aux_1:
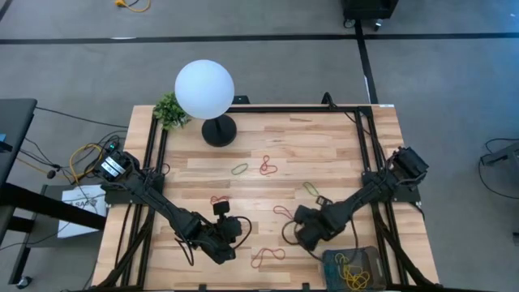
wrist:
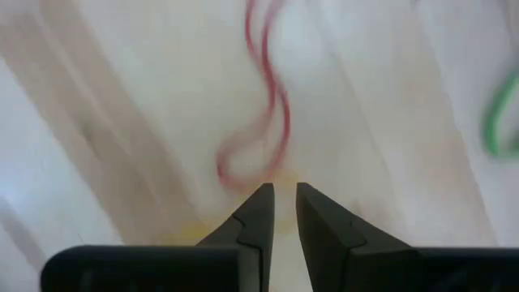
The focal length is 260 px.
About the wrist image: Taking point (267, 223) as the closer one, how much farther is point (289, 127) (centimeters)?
5.8cm

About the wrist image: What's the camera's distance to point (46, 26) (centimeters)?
11.3cm

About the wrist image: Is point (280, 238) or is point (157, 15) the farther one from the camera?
Point (280, 238)

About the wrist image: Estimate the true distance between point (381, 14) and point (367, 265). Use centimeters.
11.9cm

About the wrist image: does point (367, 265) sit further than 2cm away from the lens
Yes

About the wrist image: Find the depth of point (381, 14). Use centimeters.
12.5cm

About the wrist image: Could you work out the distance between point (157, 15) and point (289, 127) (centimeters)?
7.8cm

